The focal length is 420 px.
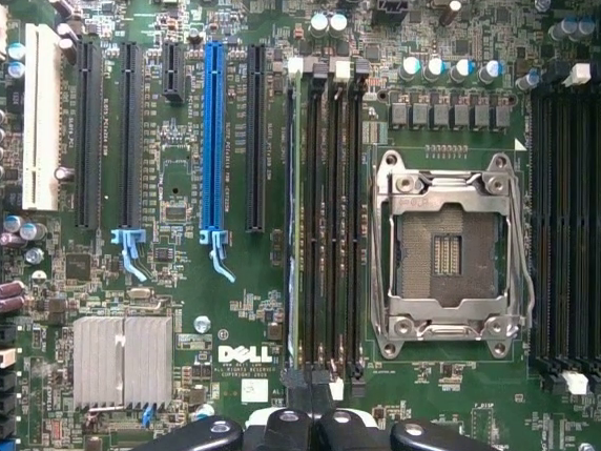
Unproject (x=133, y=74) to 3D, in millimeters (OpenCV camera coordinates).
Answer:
(-81, -73, 198)

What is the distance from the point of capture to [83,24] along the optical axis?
0.670 feet

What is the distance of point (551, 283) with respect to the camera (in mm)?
216

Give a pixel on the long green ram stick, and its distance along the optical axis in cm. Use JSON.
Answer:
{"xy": [292, 213], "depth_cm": 20.6}

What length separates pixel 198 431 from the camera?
0.281 feet

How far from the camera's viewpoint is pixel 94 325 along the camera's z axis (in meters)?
0.194

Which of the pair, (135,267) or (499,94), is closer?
(135,267)

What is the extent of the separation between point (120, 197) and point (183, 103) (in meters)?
0.056

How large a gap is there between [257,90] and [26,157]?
0.113 m

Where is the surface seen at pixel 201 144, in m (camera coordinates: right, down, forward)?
(-0.050, -0.041, 0.207)

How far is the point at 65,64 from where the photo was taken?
0.203 m

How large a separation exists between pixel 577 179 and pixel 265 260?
166mm

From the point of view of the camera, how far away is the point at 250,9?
21.0 centimetres

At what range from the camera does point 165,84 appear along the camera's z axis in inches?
7.87

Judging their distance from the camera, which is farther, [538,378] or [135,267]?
[538,378]

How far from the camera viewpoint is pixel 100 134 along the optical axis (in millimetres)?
202

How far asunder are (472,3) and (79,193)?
22.1cm
